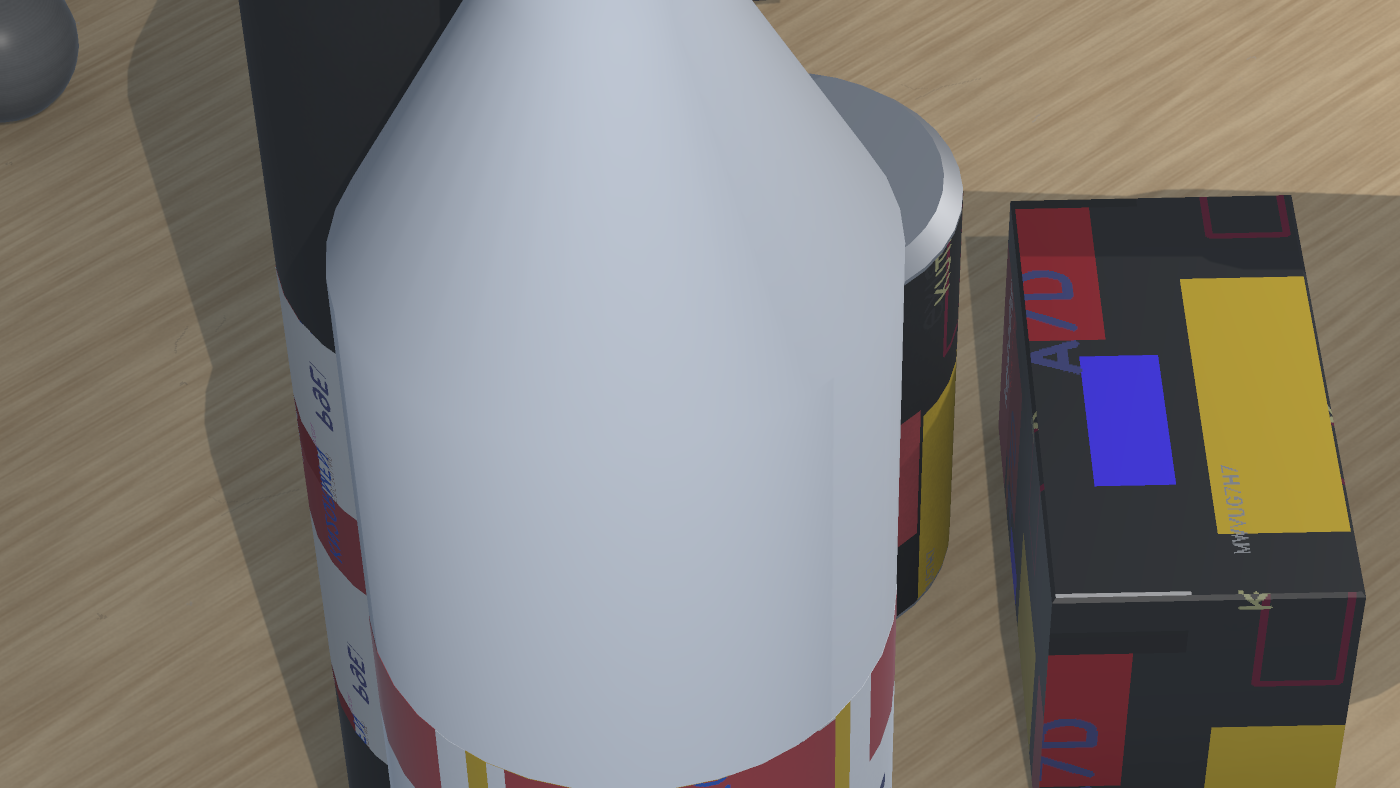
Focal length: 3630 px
Operator: Depth estimate for the box seen at <1174, 497>, please.
A: 73.2 cm B: 109.8 cm C: 32.5 cm D: 48.8 cm
Robot: A: 73.2 cm
Operator: Depth estimate for the point at <1258, 3>, please.
A: 176.1 cm B: 52.0 cm C: 95.7 cm
Robot: C: 95.7 cm
Operator: Depth estimate for the point at <102, 581>, please.
A: 81.9 cm B: 52.5 cm
Robot: A: 81.9 cm
